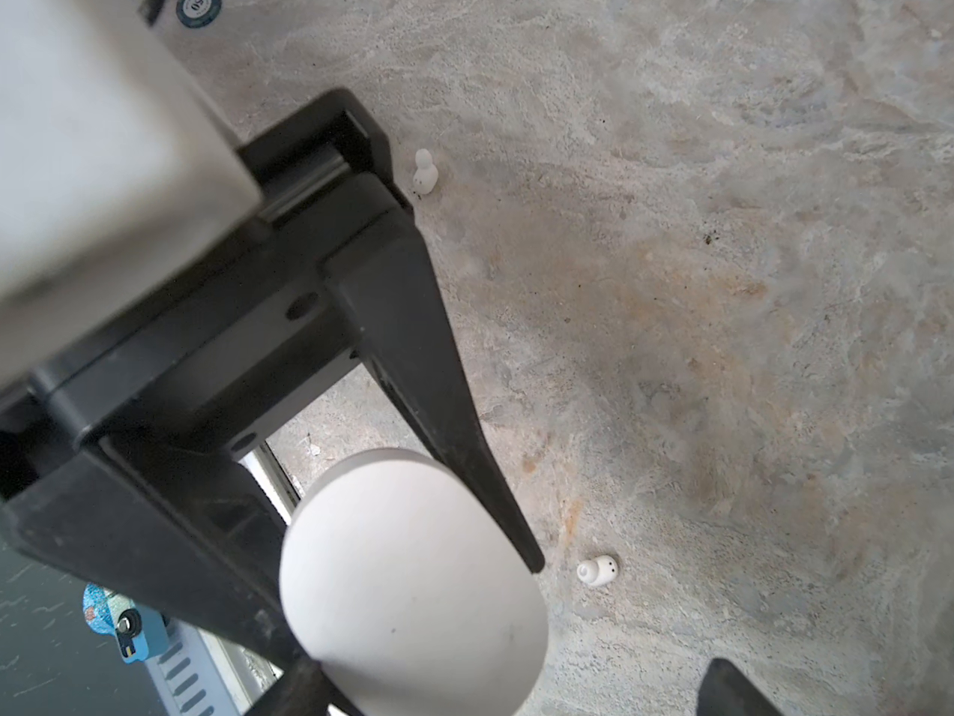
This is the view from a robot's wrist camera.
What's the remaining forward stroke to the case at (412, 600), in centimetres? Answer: About 0.7 centimetres
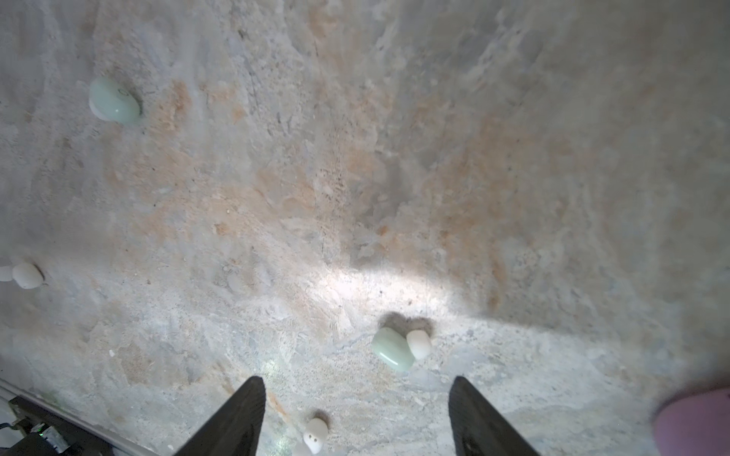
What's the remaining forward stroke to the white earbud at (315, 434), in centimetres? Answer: About 3.4 centimetres
